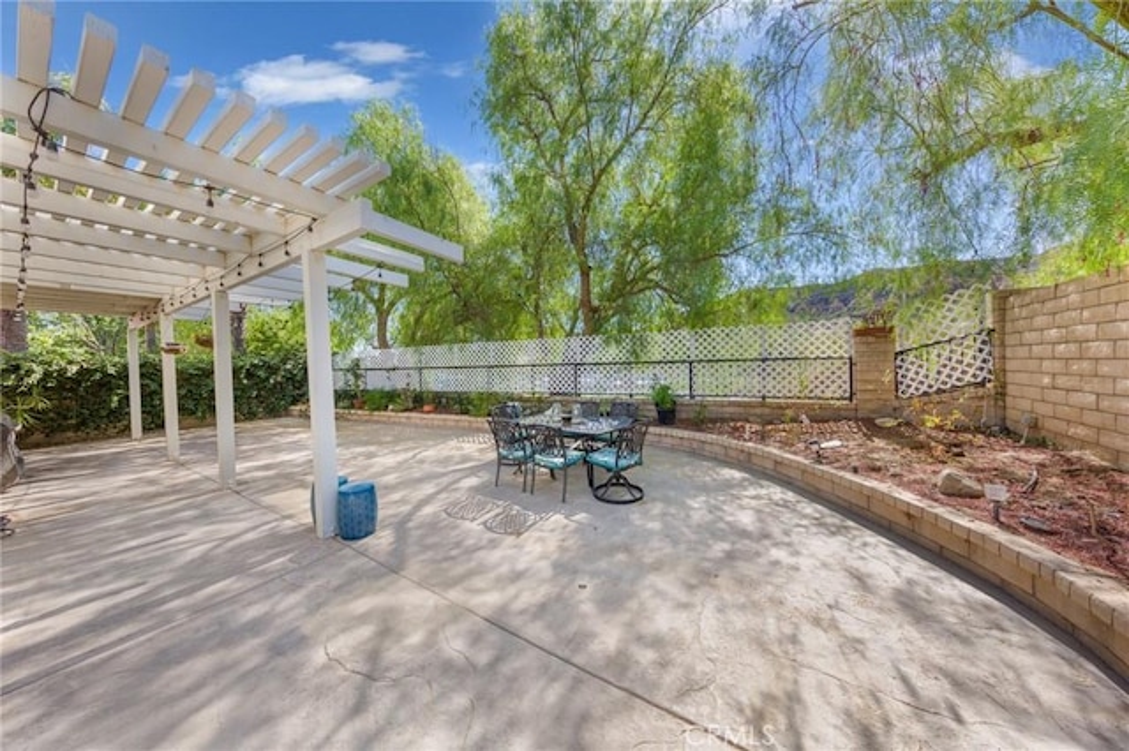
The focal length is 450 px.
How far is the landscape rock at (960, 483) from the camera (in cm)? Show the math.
Opposite edges: (936, 482), (983, 486)
Real size: about 34.2 cm
Size in the image = sqrt((983 - 936)^2 + (486 - 482)^2) = 47 px
Depth = focal length * real size / size in the image = 450 * 34.2 / 47 = 327.4 cm
